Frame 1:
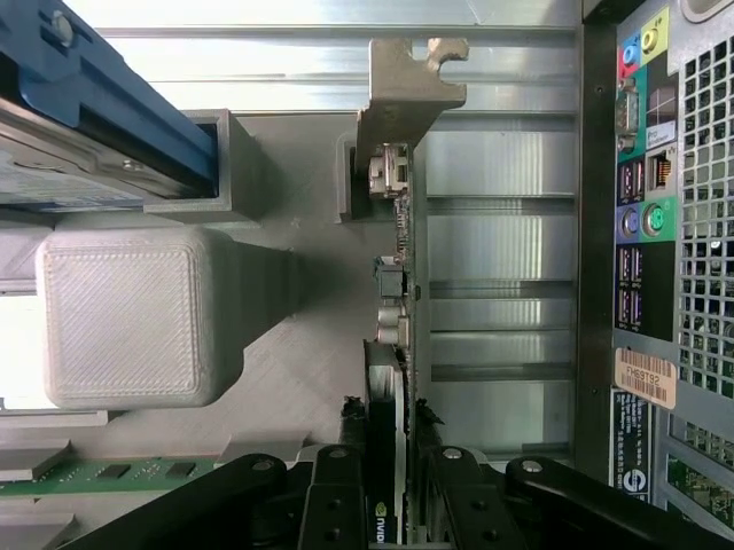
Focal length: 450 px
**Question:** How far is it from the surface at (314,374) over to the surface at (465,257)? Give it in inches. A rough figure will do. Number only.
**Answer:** 4

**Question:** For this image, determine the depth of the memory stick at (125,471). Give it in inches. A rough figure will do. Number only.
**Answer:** 8

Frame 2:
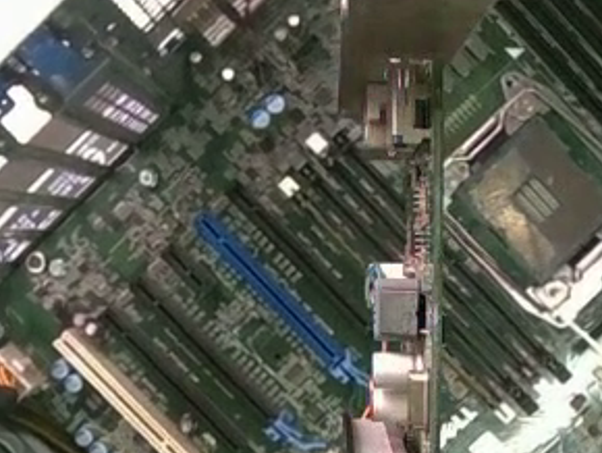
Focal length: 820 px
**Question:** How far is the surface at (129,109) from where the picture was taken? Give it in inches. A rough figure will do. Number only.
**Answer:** 13

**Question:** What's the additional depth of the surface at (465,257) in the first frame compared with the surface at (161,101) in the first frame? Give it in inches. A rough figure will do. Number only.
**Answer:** 4

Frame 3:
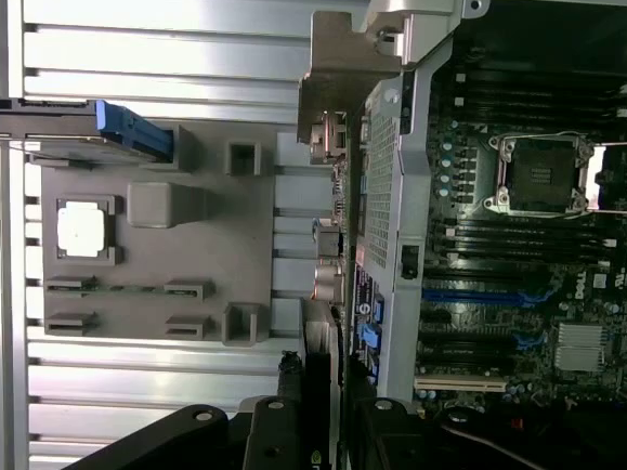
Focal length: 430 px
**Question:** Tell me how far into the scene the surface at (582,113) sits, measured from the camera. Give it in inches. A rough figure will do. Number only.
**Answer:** 15

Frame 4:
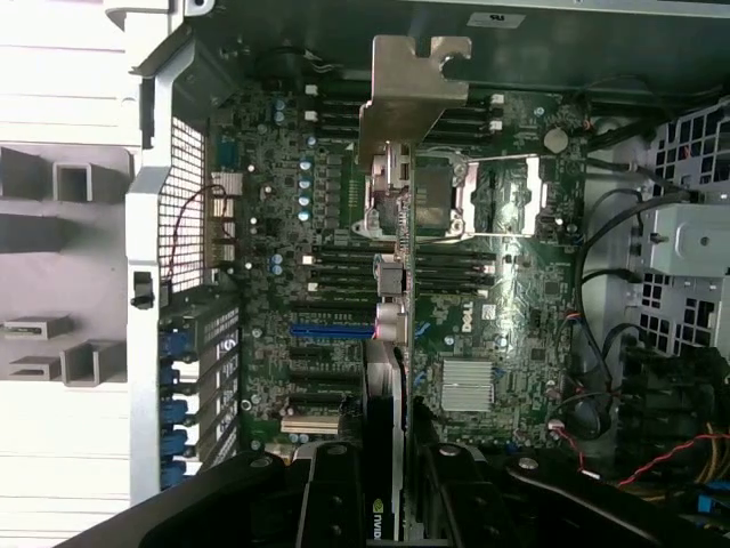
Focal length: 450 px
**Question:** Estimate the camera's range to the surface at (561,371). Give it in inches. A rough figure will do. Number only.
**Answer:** 15

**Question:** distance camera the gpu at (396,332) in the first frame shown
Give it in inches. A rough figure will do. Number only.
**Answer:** 6

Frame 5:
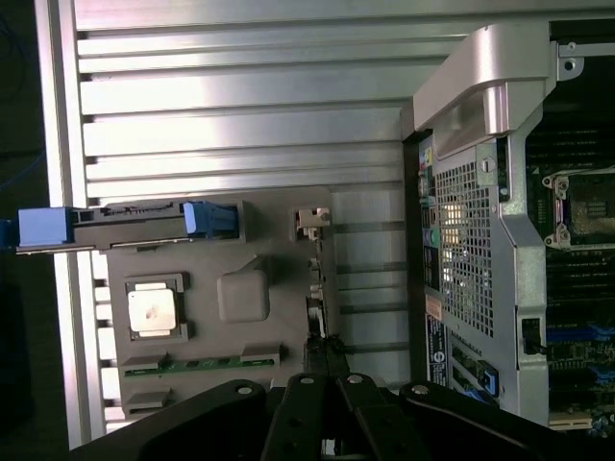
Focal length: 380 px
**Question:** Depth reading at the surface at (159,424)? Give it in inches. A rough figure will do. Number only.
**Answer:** 3

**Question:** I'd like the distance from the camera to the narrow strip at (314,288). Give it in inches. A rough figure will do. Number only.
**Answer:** 12

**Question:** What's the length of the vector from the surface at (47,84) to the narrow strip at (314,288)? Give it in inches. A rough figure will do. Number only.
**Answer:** 13

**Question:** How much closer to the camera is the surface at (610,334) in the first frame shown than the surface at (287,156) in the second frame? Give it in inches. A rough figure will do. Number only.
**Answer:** 7

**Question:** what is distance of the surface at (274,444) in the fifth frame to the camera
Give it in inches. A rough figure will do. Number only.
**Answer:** 3

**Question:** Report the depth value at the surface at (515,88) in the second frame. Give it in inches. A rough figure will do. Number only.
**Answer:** 15

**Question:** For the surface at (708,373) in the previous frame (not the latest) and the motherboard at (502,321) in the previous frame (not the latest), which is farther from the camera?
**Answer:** motherboard at (502,321) in the previous frame (not the latest)

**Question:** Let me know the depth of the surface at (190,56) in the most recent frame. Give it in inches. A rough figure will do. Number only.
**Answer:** 14

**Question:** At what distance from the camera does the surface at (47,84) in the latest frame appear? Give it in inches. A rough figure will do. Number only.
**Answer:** 14

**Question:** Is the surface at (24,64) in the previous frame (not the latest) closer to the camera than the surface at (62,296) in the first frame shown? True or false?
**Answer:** False

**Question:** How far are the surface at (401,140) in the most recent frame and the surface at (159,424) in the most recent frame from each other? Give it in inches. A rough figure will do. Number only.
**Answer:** 13

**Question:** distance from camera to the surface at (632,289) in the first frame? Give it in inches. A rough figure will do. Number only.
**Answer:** 7

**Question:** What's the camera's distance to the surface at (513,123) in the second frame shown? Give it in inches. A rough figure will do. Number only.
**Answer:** 15

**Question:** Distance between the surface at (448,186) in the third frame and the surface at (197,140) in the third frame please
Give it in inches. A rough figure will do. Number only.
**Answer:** 9

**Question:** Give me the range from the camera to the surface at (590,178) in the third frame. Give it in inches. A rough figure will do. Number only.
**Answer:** 15

